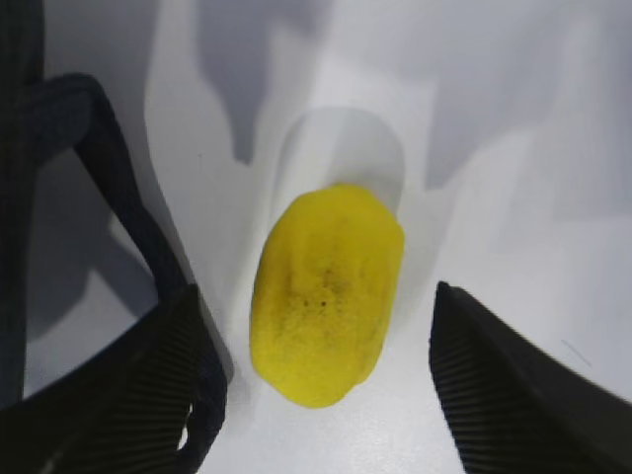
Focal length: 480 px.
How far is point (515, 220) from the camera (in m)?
0.160
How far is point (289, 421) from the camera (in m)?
0.192
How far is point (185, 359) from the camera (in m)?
0.107
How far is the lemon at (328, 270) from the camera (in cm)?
14.2
